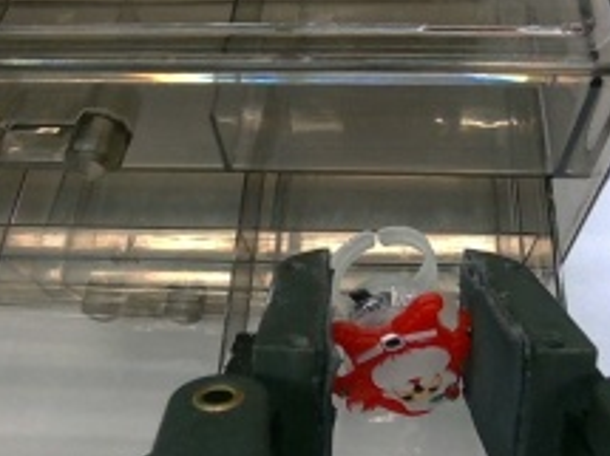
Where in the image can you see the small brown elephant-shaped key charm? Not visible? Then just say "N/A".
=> N/A
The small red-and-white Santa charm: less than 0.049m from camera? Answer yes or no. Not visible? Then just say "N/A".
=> No
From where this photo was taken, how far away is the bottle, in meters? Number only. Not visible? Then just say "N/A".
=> N/A
